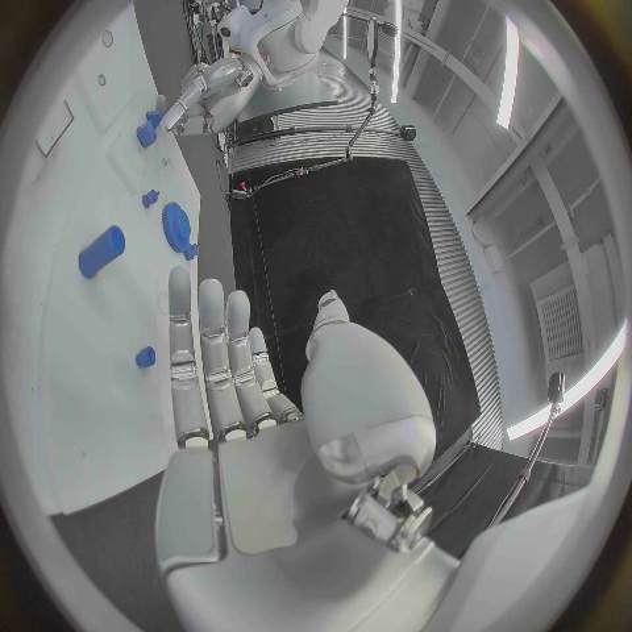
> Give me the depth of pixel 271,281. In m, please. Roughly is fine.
0.94 metres
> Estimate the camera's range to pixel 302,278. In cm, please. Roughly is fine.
96 centimetres
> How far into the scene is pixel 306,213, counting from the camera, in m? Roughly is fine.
1.01 metres
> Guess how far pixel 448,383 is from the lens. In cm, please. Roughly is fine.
92 centimetres
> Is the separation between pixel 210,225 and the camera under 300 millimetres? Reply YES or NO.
NO
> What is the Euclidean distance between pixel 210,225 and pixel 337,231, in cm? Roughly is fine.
80 centimetres
